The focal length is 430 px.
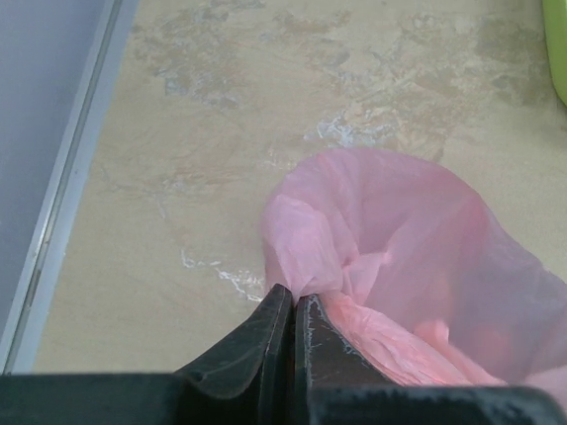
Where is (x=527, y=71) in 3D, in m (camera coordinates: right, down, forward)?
(0.213, -0.123, 0.354)

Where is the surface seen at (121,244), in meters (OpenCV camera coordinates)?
(-0.137, 0.027, 0.371)

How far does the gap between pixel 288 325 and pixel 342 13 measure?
35.7 cm

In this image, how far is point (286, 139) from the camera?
371 mm

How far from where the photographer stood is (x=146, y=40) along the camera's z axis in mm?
415

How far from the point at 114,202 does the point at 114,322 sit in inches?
4.04

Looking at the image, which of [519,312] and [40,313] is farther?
[40,313]

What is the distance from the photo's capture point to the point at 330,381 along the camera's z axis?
7.1 centimetres

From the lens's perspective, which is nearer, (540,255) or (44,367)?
(540,255)

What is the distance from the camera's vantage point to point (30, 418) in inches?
1.26

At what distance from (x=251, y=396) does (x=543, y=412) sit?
4.3cm

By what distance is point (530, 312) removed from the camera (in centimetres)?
27.1

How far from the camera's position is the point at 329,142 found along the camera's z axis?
0.36 metres

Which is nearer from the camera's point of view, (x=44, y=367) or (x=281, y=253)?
(x=281, y=253)

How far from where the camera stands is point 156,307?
1.160 ft

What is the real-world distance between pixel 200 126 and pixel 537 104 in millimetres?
293

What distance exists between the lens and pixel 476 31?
14.57 inches

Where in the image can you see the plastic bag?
[446, 271]
